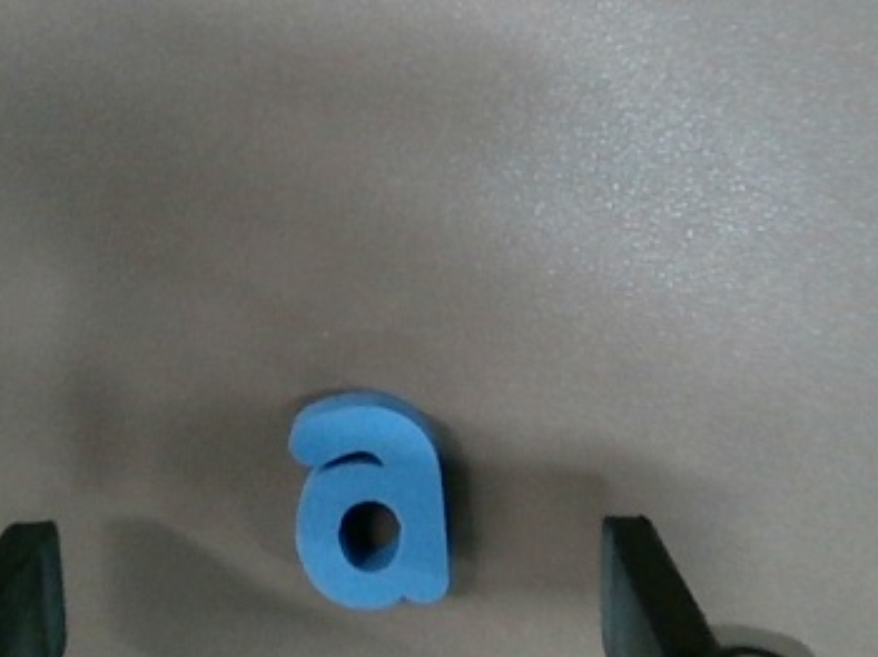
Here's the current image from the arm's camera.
* **gripper aim correction toward the blue letter (cm; use signs: + is right and down):** 1, -2
